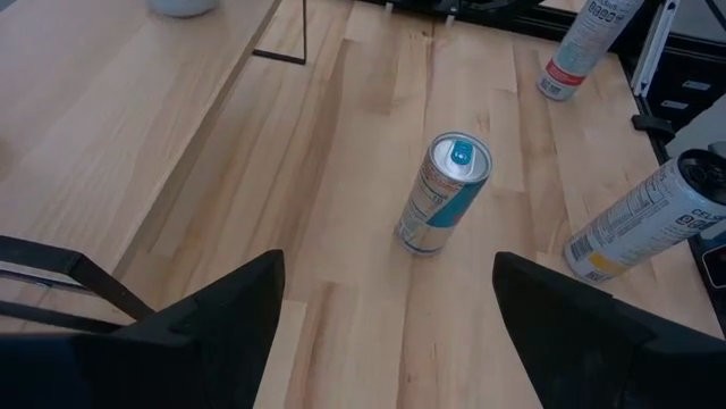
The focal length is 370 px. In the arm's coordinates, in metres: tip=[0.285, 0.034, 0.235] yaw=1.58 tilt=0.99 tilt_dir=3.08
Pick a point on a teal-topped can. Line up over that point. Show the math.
Teal-topped can: pixel (441, 194)
Going straight down, the gripper lands at: (349, 406)
Offset right in the picture ≈ 0.063 m
Offset up in the picture ≈ 0.134 m
Picture right, in the arm's axes = (cos(yaw), sin(yaw)) = (cos(1.58), sin(1.58)) = (-0.009, 1.000)
Picture up, in the arm's axes = (-sin(yaw), cos(yaw)) = (-1.000, -0.009)
Move = offset right · picture right + offset up · picture up = 0.063 · (-0.009, 1.000) + 0.134 · (-1.000, -0.009) = (-0.135, 0.062) m
Target = tip + move = (0.285, 0.034) + (-0.135, 0.062) = (0.150, 0.096) m
Distance to move = √((-0.135)² + 0.062²) = 0.149 m
Lined up already (within 0.02 m)? 0.149 ≥ 0.02, so no
